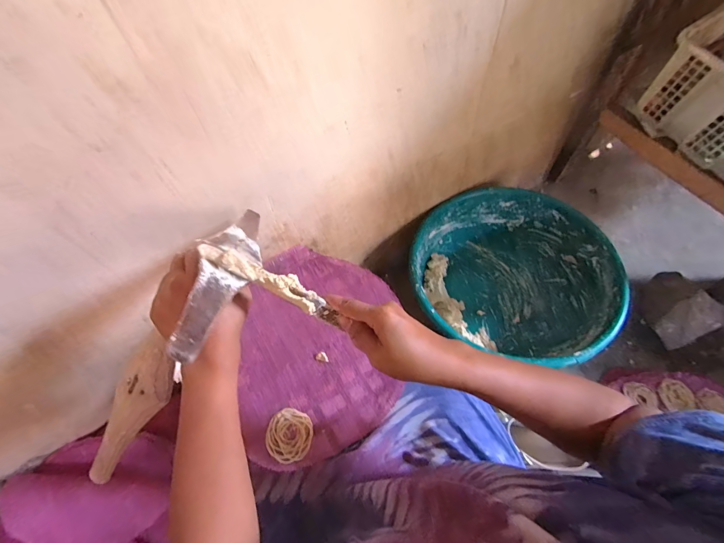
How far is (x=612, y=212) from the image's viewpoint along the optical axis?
3.365 ft

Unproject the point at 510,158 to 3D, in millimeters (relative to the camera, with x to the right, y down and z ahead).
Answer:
(385, -291, 911)

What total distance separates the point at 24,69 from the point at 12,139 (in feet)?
0.238

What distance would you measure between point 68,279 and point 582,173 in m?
1.221

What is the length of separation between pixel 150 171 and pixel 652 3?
949 mm

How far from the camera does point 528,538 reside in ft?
0.817

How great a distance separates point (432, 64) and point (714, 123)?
550 millimetres

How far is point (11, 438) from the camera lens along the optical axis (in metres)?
0.644

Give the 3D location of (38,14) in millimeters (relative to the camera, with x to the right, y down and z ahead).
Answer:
(-271, -215, 295)

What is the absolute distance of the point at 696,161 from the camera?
714mm

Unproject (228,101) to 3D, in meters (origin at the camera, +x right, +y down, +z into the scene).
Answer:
(-0.160, -0.204, 0.422)

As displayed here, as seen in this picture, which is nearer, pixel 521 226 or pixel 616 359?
pixel 616 359

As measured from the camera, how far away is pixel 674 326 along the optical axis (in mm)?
764

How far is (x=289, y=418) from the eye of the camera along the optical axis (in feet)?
1.777

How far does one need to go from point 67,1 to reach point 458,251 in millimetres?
861

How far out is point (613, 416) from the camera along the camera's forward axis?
362 millimetres

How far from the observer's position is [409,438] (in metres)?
0.616

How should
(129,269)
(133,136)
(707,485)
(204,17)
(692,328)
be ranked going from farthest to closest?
(692,328) > (129,269) > (133,136) > (204,17) > (707,485)

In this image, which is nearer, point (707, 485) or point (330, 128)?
point (707, 485)

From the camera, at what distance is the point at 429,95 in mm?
596

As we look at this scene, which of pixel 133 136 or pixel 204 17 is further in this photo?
pixel 133 136

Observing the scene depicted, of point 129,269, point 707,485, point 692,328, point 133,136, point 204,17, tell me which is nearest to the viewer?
point 707,485

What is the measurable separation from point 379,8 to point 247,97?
201 millimetres
